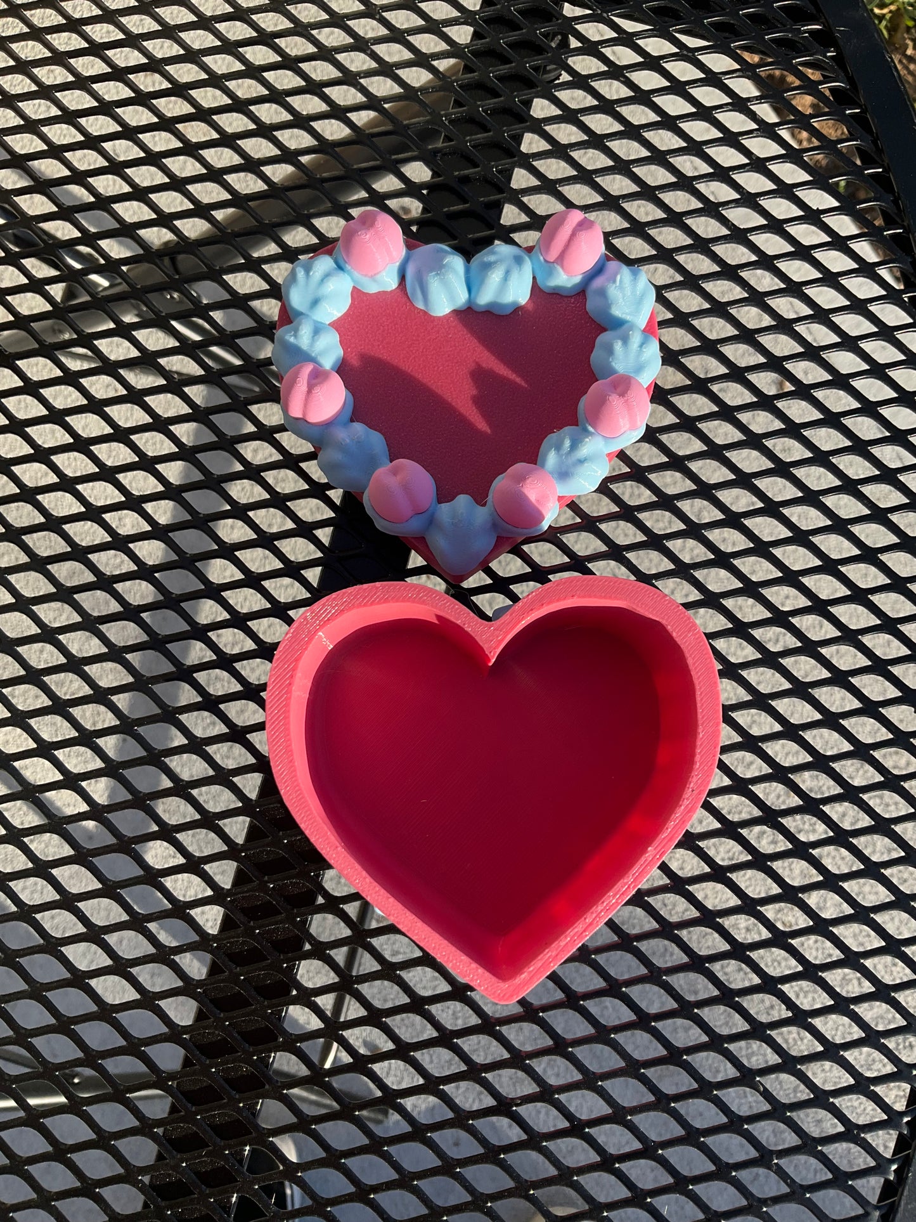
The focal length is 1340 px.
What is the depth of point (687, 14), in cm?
34.7
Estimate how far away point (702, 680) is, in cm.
29.1
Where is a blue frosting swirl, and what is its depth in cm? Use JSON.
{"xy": [461, 534], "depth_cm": 32.2}
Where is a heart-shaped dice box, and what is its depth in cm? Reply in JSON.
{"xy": [494, 760], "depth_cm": 30.4}
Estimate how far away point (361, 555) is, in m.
0.33
